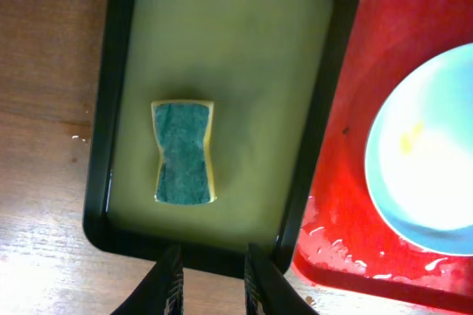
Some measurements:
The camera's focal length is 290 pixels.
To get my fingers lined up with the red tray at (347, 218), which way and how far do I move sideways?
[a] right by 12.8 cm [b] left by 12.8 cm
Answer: a
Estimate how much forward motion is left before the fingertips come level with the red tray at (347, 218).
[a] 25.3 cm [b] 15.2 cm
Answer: b
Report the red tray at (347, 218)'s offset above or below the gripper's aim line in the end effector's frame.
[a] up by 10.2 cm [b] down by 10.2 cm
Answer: b
